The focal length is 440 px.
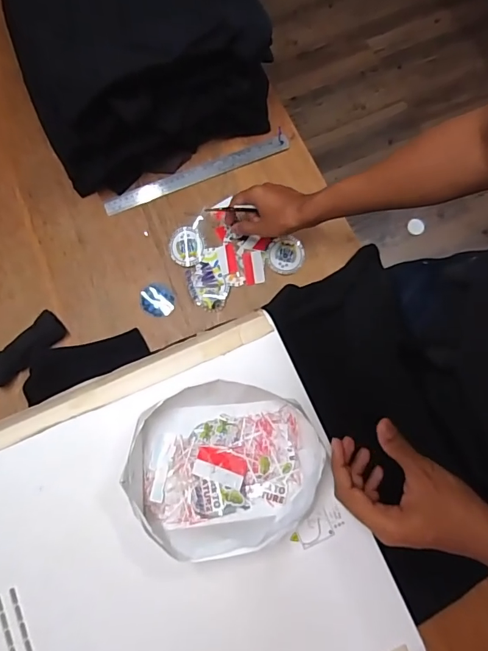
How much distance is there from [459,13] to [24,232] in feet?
6.299

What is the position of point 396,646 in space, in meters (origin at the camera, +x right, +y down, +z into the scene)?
(0.158, 0.323, 0.466)

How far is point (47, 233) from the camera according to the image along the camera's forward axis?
0.715m

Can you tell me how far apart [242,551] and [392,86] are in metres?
1.743

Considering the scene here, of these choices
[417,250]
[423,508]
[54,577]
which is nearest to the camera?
[423,508]

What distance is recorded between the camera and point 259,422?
496mm

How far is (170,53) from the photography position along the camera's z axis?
562mm

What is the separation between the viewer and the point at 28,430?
503 mm

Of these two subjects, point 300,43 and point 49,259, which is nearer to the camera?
point 49,259

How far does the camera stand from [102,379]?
0.529 metres

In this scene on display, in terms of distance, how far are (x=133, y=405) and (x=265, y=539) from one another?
19.8 centimetres

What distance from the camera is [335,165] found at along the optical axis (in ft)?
5.124

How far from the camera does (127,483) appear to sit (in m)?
0.444

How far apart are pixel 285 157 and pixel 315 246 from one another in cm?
16.4

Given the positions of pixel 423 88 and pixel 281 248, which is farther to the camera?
pixel 423 88

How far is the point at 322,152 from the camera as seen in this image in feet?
5.144

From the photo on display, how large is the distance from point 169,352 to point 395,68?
1672mm

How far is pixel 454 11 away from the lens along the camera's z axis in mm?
1663

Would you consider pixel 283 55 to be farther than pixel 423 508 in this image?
Yes

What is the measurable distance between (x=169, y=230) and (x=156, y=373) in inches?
11.79

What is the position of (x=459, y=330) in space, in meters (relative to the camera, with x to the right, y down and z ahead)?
(0.240, 0.003, 0.475)

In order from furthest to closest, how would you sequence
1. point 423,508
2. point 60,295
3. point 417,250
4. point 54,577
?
point 417,250, point 60,295, point 54,577, point 423,508

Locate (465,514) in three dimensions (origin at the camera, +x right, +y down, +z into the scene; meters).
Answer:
(0.188, 0.157, 0.374)
